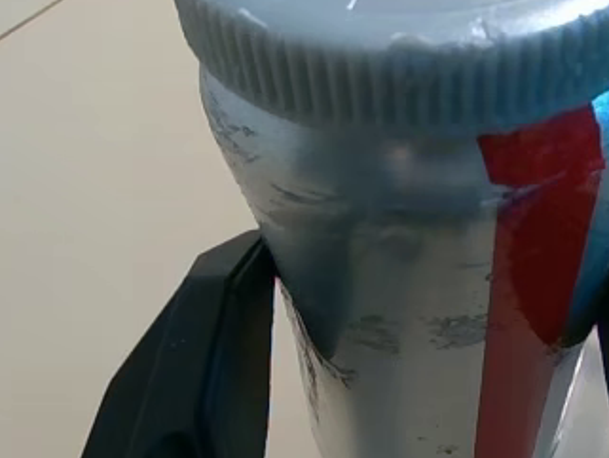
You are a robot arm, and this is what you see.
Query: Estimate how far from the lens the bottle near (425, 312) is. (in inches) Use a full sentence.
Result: The distance between the camera and the bottle near (425, 312) comes out to 3.5 in.
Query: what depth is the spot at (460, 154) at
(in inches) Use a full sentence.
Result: By my estimate, the spot at (460, 154) is 2.7 in from the camera.
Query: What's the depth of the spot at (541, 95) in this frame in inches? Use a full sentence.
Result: The z-distance from the camera to the spot at (541, 95) is 2.5 in.
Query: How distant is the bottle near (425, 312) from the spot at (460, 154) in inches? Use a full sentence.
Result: The 3D distance between the spot at (460, 154) and the bottle near (425, 312) comes to 1.0 in.
